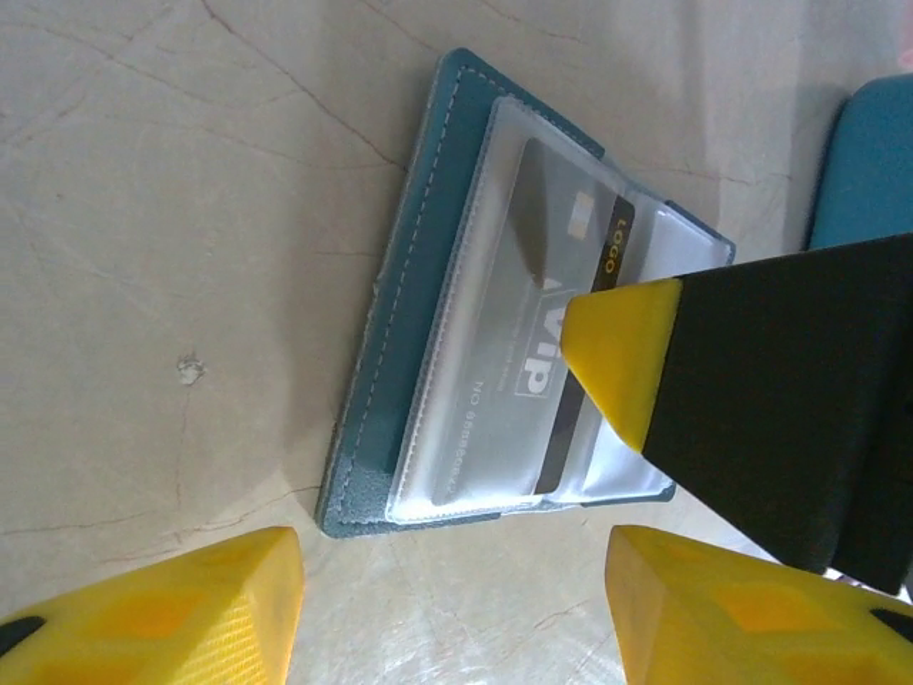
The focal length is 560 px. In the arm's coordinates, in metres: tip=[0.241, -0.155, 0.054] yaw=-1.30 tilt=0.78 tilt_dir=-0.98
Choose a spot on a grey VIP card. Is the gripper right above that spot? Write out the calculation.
Grey VIP card: pixel (559, 210)
Going straight down, the gripper lands at: (342, 487)
Error right in the image ≈ 0.058 m
Error up in the image ≈ 0.056 m
Image right, in the arm's axes = (cos(yaw), sin(yaw)) = (cos(-1.30), sin(-1.30)) = (0.267, -0.964)
Image up, in the arm's axes = (-sin(yaw), cos(yaw)) = (0.964, 0.267)
Move = error right * image right + error up * image up = 0.058 * (0.267, -0.964) + 0.056 * (0.964, 0.267) = (0.069, -0.041) m
Goal = tip + move = (0.241, -0.155) + (0.069, -0.041) = (0.310, -0.196) m
Length of the move = sqrt(0.069^2 + (-0.041)^2) = 0.080 m
Lined up (within 0.02 m)? 0.080 >= 0.02, so no
